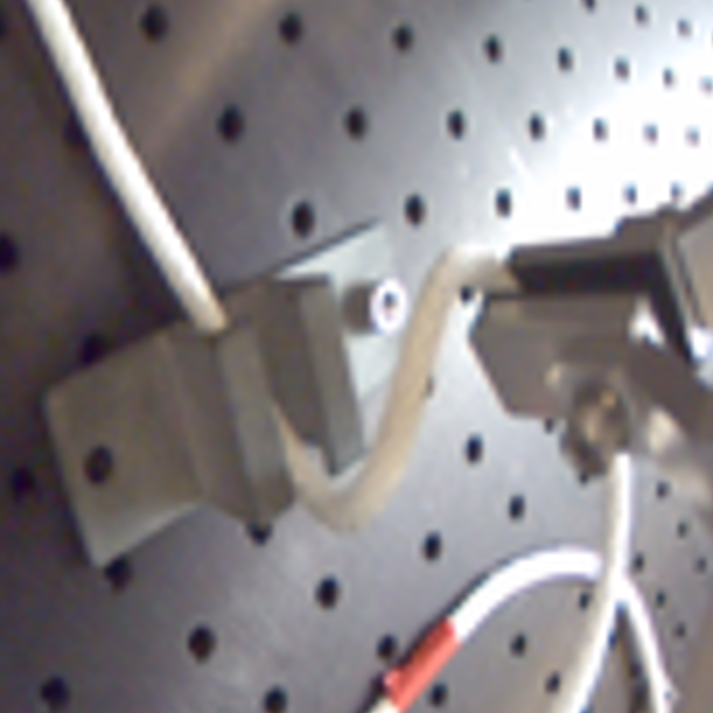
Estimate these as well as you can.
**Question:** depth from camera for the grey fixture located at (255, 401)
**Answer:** 13.5 centimeters.

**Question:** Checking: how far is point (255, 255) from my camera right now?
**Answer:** 16.5 centimeters.

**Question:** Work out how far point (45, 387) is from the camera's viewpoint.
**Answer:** 13.8 centimeters.

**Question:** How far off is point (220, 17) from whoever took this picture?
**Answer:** 15.7 centimeters.

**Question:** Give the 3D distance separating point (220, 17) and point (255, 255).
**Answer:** 4.2 centimeters.

